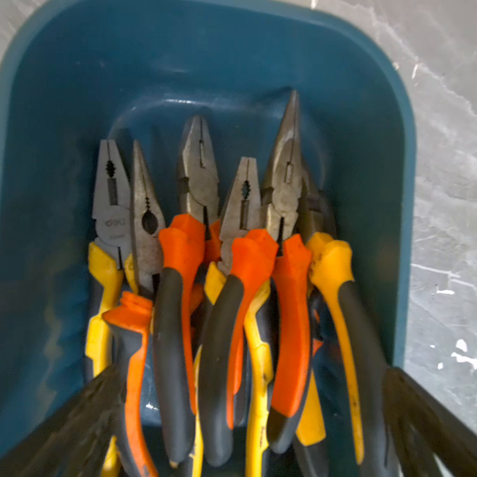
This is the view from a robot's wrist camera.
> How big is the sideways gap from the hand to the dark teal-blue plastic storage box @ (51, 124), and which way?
Something like 84 millimetres left.
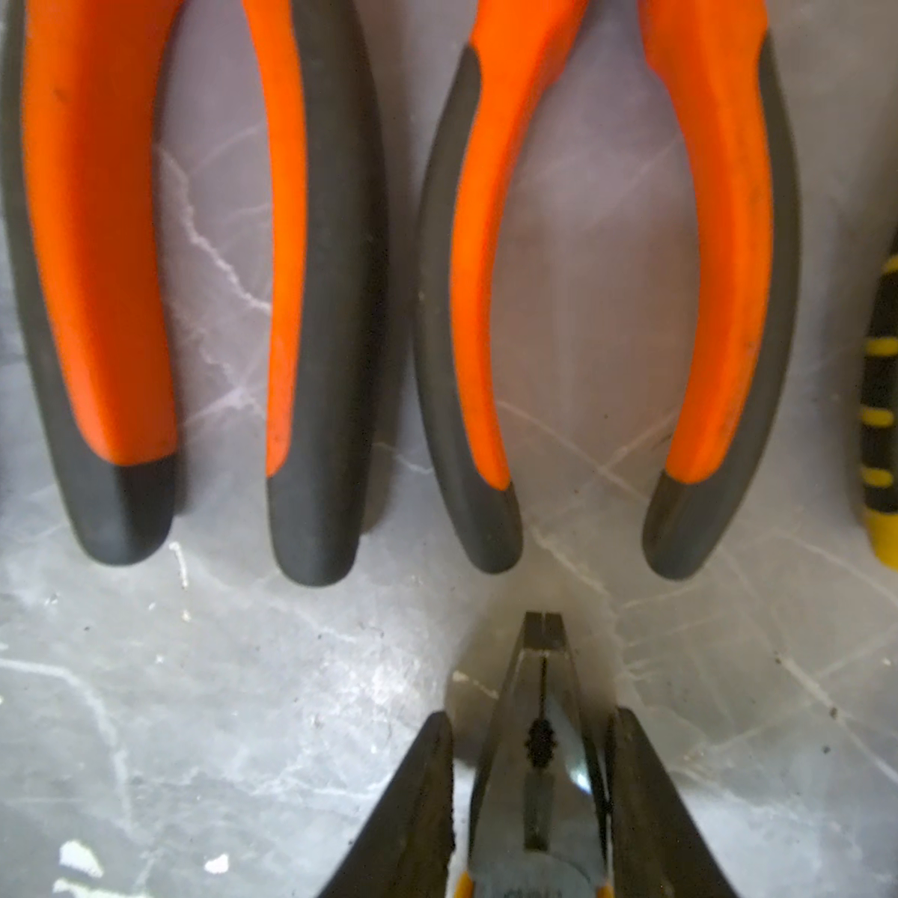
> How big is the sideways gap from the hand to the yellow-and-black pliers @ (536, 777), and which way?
Something like 2 millimetres right.
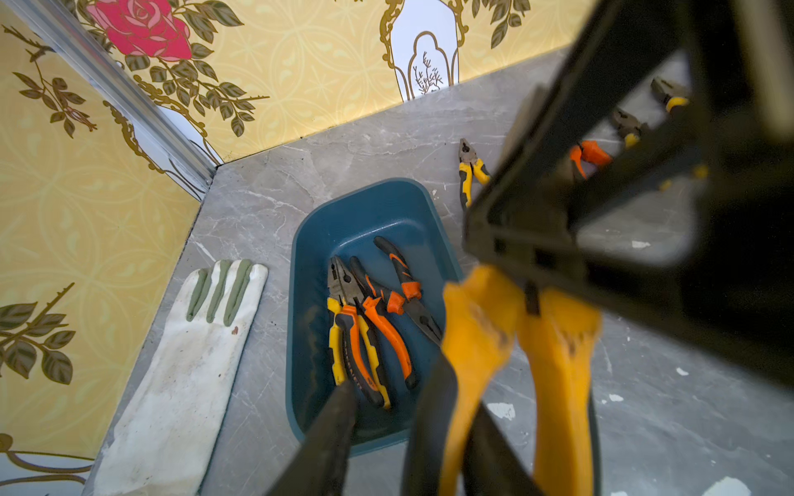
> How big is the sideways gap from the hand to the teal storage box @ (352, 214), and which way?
Something like 60 millimetres left.
